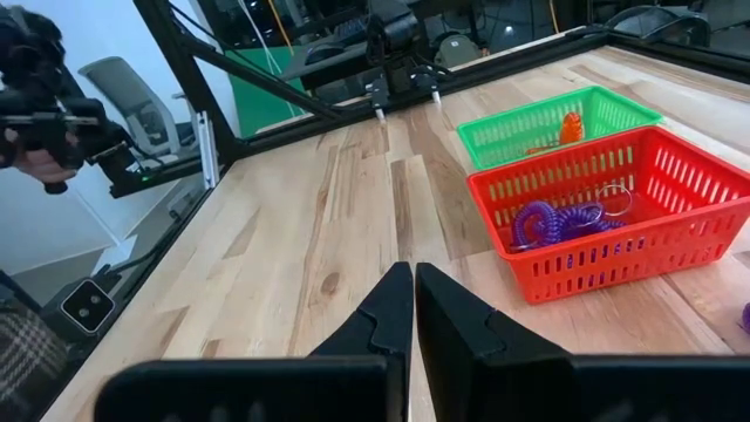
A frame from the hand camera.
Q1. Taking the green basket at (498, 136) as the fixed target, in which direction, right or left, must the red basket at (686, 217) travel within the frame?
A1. left

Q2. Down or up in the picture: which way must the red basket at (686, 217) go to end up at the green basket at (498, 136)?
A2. up

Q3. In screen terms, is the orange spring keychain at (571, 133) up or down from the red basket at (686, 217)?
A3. up

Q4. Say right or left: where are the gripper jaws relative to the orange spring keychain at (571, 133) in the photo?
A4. left

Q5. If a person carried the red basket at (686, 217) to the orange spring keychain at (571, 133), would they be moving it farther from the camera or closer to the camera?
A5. farther

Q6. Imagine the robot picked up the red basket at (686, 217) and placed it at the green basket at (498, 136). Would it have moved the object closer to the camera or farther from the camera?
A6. farther

